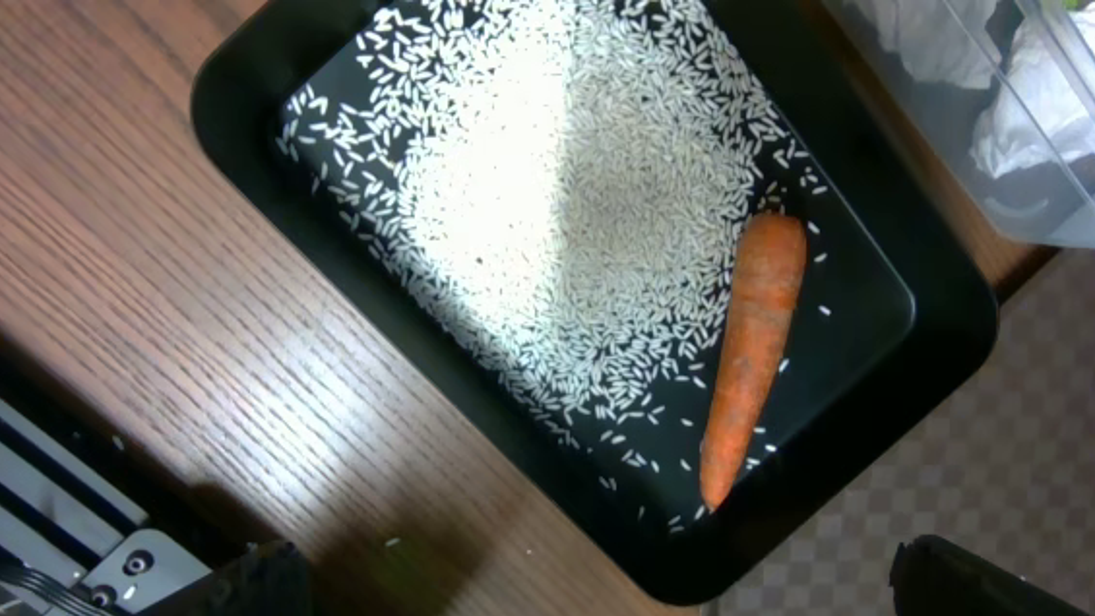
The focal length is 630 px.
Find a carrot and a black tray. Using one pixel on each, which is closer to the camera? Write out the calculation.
Carrot: pixel (772, 258), depth ~ 24.9 cm
Black tray: pixel (884, 361), depth ~ 29.2 cm
Depths: 24.9 < 29.2
Answer: carrot
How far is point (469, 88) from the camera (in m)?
0.246
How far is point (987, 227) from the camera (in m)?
0.288
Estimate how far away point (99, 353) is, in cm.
25.0
